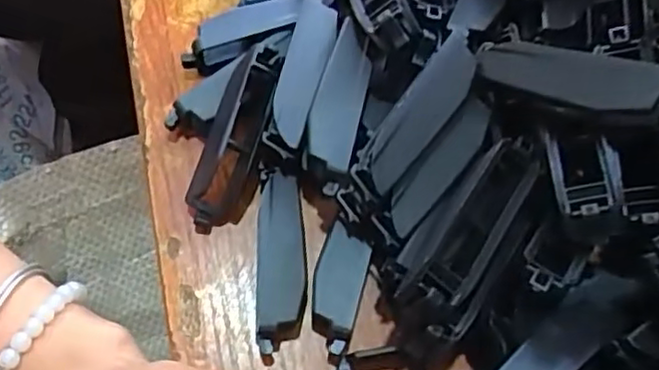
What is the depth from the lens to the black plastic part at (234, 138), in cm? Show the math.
Opposite edges: (271, 47), (206, 233)
Actual size parallel to the image plane ≈ 8.0 cm
Size in pixels = √((271 − 206)² + (233 − 47)²) = 197 px
Focal length ≈ 660 px
Distance = focal length × actual size / size in pixels = 660 × 8.0 / 197 = 26.8 cm
